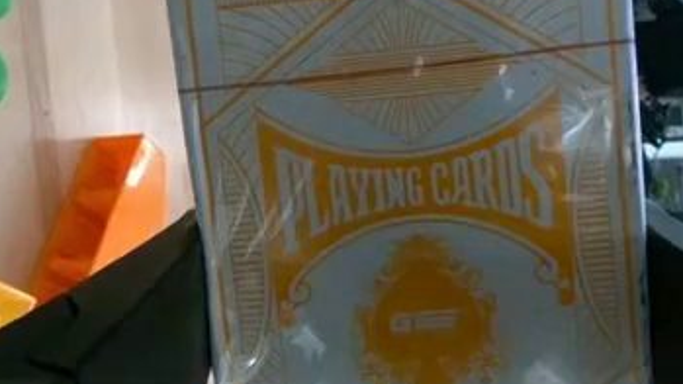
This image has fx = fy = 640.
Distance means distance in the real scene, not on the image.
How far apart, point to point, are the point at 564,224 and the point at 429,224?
2.0 cm.

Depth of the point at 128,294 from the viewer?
7.6 cm.

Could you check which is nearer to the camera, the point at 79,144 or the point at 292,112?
The point at 292,112.

